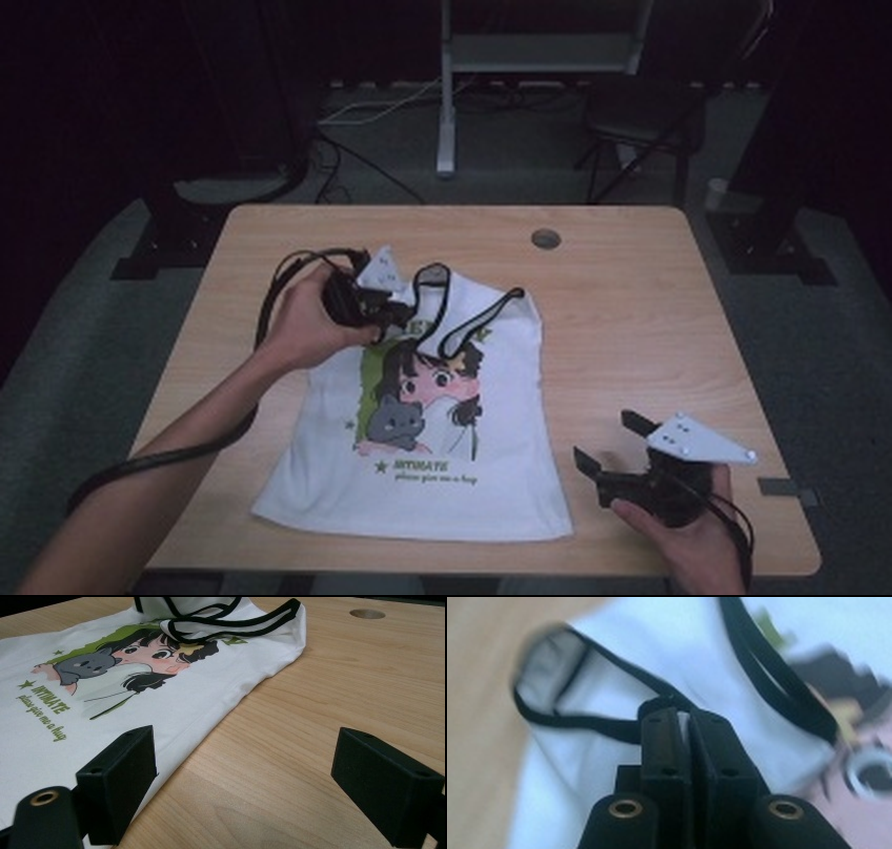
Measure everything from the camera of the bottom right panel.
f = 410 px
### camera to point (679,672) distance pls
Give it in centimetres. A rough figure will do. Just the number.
23

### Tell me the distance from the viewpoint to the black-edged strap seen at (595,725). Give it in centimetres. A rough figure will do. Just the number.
23

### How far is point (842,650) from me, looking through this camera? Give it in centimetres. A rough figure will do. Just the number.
22

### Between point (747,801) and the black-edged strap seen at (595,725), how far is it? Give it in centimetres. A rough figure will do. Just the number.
16

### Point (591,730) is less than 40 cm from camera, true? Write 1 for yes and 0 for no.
1

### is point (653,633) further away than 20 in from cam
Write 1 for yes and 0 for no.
0

